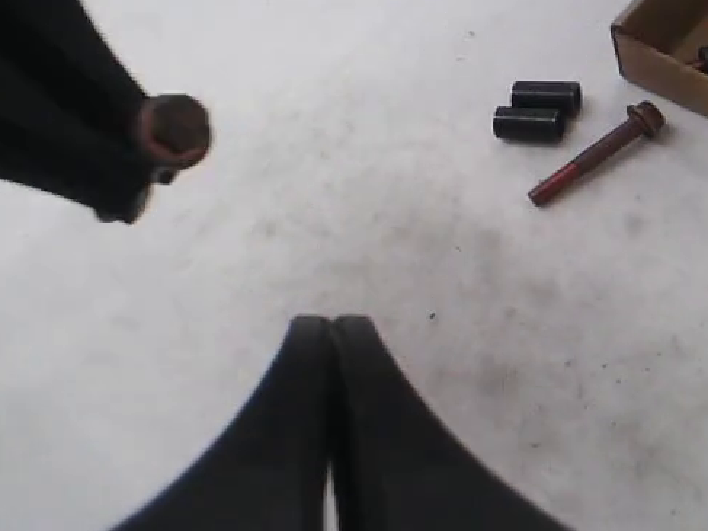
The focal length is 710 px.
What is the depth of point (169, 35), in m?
0.600
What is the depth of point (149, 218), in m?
0.481
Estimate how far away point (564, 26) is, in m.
0.420
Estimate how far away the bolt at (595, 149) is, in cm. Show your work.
True size ~ 7.2 cm
Opposite edges: (529, 192), (658, 110)
Apparent size = sqrt((658 - 529)**2 + (192 - 110)**2) = 153 px
Depth = focal length * true size / apparent size = 710 * 7.2 / 153 = 33.4 cm
